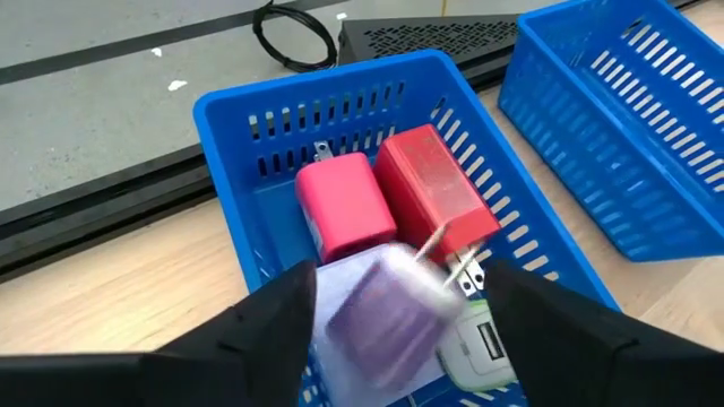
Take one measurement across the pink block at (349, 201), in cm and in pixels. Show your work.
Actual span ~ 3.4 cm
Edges: (306, 217), (380, 190)
Span in the image = sqrt((380 - 306)**2 + (217 - 190)**2) = 79 px
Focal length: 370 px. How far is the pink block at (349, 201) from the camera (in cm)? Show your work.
Distance = focal length * actual span / span in the image = 370 * 3.4 / 79 = 15.9 cm
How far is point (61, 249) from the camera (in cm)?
15.3
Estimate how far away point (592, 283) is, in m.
0.128
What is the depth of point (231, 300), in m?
0.160
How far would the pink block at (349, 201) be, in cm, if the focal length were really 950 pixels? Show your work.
Distance = focal length * actual span / span in the image = 950 * 3.4 / 79 = 40.9 cm
